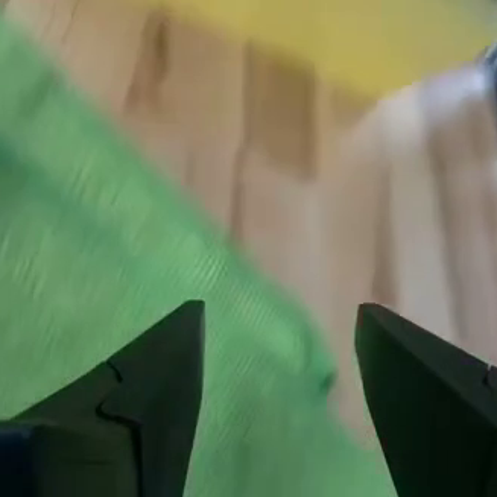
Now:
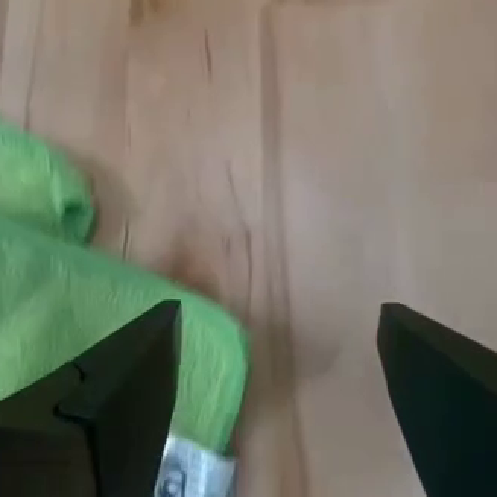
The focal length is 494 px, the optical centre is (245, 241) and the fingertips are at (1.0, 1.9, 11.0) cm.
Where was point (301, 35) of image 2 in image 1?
[261, 196]
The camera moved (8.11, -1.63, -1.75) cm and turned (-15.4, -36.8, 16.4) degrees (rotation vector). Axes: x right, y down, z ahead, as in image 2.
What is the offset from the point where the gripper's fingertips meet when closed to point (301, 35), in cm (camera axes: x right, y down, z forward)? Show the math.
Match in image 1: (261, 196)
Lens distortion: small
With the camera's turn undone = (261, 196) rotated by (15.4, 36.8, -16.4) degrees = (608, -43)
Parallax in x = 608 - 301 = 307 px
Pixels from centre = 608 - 245 = 363 px
Depth = (focal length * move right - pixels from centre * move ahead) / parallax = (494 * 8.11 - 363 * (-1.75)) / 307 = (4006.34 - (-635.25)) / 307 = 4641.59 / 307 = 15.1 cm
Right of the camera = (x - centre x) * depth / focal length = (301 - 245) * 15.1 / 494 = 1.7 cm
Down from the camera = (y - centre y) * depth / focal length = (35 - 241) * 15.1 / 494 = -6.3 cm
From the fingertips = (right, down, depth) - fingertips = (1.7, -6.3, 15.1) - (1.0, 1.9, 11.0) = (0.7, -8.2, 4.1) cm
Between the fingers? no
